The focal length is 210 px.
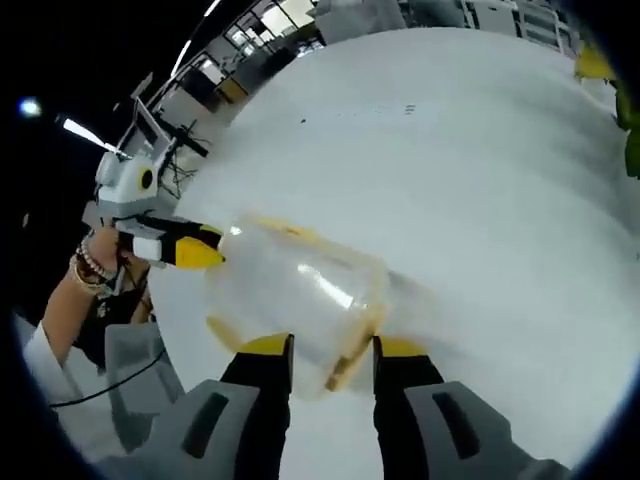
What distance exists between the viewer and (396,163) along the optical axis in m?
0.228

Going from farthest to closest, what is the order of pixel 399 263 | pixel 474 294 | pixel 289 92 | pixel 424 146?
1. pixel 289 92
2. pixel 424 146
3. pixel 399 263
4. pixel 474 294

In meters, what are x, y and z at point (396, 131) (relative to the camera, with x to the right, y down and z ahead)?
(0.092, -0.151, 0.245)

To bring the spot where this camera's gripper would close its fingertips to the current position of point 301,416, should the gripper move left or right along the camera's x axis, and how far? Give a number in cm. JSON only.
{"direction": "left", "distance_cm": 3.9}

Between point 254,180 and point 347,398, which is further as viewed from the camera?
point 254,180

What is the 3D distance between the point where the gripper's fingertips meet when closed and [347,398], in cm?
9.4

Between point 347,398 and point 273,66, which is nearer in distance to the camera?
point 347,398

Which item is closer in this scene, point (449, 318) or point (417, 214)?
point (449, 318)

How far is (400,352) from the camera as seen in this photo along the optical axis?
0.087m

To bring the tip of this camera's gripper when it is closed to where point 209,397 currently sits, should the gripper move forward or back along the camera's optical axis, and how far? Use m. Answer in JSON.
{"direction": "back", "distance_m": 0.081}

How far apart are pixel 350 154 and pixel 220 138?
65.1cm

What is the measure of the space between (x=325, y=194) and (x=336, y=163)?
0.169 ft

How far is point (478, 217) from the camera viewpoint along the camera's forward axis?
16.1cm

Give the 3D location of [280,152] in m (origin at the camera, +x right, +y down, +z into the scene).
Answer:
(-0.089, -0.170, 0.362)

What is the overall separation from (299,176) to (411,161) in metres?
0.163

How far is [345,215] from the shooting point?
0.774 ft

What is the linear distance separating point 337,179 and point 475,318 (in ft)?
0.725

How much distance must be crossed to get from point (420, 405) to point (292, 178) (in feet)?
1.032

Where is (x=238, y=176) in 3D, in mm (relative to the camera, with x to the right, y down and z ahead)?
(-194, -146, 415)

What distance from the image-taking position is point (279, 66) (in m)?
3.539

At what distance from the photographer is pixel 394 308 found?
0.174 meters

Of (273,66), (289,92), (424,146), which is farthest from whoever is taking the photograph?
(273,66)

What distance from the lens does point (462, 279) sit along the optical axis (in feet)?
0.502

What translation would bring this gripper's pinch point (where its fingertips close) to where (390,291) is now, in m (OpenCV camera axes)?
(0.045, -0.013, 0.054)

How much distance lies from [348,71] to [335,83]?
62 mm

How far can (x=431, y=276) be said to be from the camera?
16.8cm

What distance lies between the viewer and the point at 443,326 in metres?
0.147
